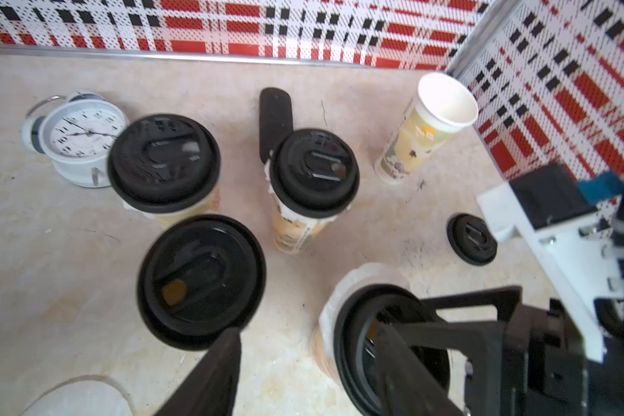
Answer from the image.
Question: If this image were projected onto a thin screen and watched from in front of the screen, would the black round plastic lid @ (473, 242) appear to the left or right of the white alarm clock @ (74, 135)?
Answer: right

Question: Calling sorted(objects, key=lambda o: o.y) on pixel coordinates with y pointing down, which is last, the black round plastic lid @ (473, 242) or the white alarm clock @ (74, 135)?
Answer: the black round plastic lid

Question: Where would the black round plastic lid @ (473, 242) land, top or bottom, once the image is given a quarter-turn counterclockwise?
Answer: top

